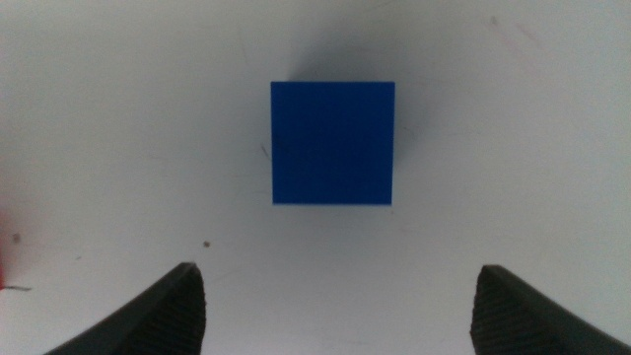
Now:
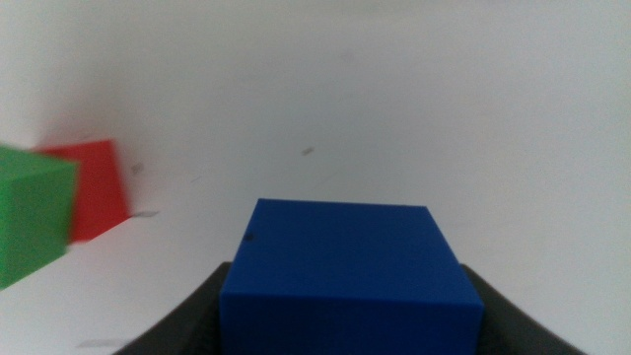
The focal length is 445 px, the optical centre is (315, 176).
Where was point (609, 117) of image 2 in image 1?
[506, 251]
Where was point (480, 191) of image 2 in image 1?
[365, 306]
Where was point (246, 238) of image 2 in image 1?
on the gripper
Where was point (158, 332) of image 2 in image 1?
on the gripper
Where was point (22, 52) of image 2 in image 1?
out of view
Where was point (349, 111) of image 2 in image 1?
[234, 204]
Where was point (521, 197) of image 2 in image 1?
[406, 318]
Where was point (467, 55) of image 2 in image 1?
hidden
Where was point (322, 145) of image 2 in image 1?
[202, 235]
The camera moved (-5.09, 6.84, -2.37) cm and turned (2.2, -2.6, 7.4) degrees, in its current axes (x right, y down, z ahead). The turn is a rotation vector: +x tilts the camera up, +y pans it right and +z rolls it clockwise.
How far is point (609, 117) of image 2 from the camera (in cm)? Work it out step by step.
Match in image 1: (506, 251)
Lens distortion: small
Corrected for the turn = (506, 251) rotated by (-2.2, 2.6, -7.4) degrees = (541, 243)
Shift in y = 243 - 117 = 126 px
Pixels from centre = 243 - 176 = 67 px
Depth = (focal length * move down - pixels from centre * move ahead) / shift = (445 * 6.84 - 67 * (-2.37)) / 126 = (3043.8 - (-158.79)) / 126 = 3202.59 / 126 = 25.4 cm
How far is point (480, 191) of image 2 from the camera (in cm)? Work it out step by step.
Match in image 1: (365, 306)
Lens distortion: small
Corrected for the turn = (365, 306) rotated by (-2.2, 2.6, -7.4) degrees = (404, 317)
Shift in y = 317 - 191 = 126 px
Pixels from centre = 317 - 176 = 141 px
Depth = (focal length * move down - pixels from centre * move ahead) / shift = (445 * 6.84 - 141 * (-2.37)) / 126 = (3043.8 - (-334.17)) / 126 = 3377.97 / 126 = 26.8 cm
